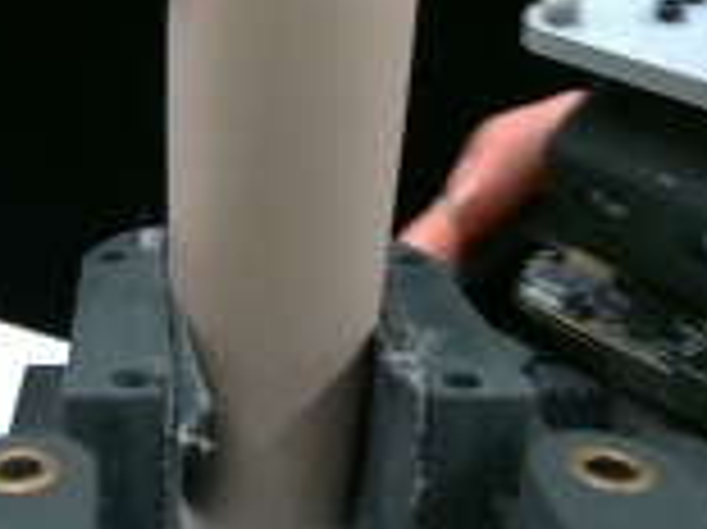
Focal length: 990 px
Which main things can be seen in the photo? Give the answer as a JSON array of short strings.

["long smooth beige object", "dark gripper jaws", "part of a hand", "light metal plate"]

Is the surface at 285,102 less than 30mm away from where the picture was taken? True or false?

false

How much distance separates the camera from the surface at 93,134? Give it in mm. Roughly is fine. Just the number.

1224

Work out whether the point at 280,262 or the surface at 43,207 is the more distant one.

surface at 43,207

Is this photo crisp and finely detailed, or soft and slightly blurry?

It is soft and slightly blurry, with little fine detail.

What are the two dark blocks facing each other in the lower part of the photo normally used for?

They are normally used for gripping and holding objects.

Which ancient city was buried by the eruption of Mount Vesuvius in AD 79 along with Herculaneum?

Pompeii

